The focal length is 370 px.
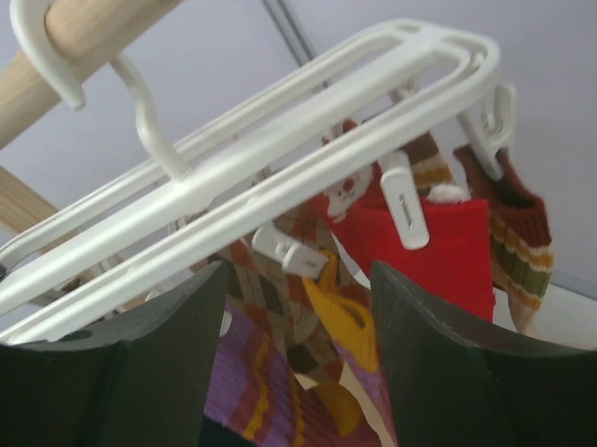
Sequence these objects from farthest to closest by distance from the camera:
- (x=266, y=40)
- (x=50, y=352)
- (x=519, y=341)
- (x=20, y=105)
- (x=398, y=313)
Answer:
1. (x=266, y=40)
2. (x=20, y=105)
3. (x=398, y=313)
4. (x=519, y=341)
5. (x=50, y=352)

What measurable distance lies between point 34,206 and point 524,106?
1.820ft

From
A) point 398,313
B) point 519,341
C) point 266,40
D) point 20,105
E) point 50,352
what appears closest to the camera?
point 50,352

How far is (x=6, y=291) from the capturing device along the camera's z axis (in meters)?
0.225

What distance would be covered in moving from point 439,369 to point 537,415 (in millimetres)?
27

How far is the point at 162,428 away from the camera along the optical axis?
8.4cm

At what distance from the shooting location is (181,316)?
95 mm

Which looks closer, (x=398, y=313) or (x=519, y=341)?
(x=519, y=341)

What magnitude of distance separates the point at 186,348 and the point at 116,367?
37 mm

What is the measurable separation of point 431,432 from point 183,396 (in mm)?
63

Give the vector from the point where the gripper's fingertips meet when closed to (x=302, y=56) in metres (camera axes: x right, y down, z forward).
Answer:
(0.007, -0.307, 0.459)

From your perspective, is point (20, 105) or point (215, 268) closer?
point (215, 268)

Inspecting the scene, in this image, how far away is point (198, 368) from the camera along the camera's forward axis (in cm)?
11.0

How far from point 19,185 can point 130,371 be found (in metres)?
0.415

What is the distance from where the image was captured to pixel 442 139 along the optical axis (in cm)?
55.4

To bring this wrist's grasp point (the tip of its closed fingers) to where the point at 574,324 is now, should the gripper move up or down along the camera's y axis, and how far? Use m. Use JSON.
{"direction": "down", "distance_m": 0.112}

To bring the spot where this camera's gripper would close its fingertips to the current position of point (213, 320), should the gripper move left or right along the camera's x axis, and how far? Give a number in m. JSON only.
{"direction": "left", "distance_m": 0.029}

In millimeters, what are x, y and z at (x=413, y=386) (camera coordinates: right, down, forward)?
(30, 41, 94)

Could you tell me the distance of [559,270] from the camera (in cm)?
54.7

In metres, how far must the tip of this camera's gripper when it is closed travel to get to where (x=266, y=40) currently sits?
0.556

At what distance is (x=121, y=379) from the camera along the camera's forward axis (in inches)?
2.53

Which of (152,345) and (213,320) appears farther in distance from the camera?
(213,320)

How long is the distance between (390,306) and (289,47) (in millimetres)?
591

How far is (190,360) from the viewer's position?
4.04 inches

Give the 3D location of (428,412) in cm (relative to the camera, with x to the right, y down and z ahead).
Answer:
(3.0, 4.2, 8.3)

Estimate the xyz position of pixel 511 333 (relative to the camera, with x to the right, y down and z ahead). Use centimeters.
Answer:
(4.5, 2.3, 7.7)

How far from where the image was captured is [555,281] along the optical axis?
1.776 ft
